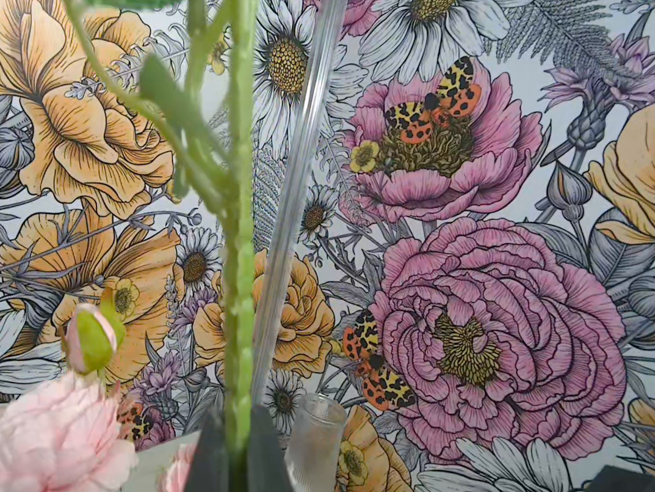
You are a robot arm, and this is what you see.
The spot at pixel x=268, y=216 — depth?
A. 0.85 metres
B. 1.49 metres
A
The spot at pixel x=426, y=429 — depth?
A. 0.74 metres
B. 0.43 metres
C. 1.27 metres
A
The spot at pixel x=50, y=348 — depth?
A. 0.27 metres
B. 0.53 metres
B
The spot at pixel x=592, y=154 — depth?
A. 0.34 metres
B. 2.10 metres
C. 0.63 metres
D. 1.15 metres
C
The spot at pixel x=622, y=423 — depth?
A. 0.38 metres
B. 0.14 metres
C. 0.62 metres
D. 0.23 metres
C
The spot at pixel x=566, y=274 — depth?
A. 0.65 metres
B. 2.69 metres
C. 5.49 metres
D. 1.32 metres
A
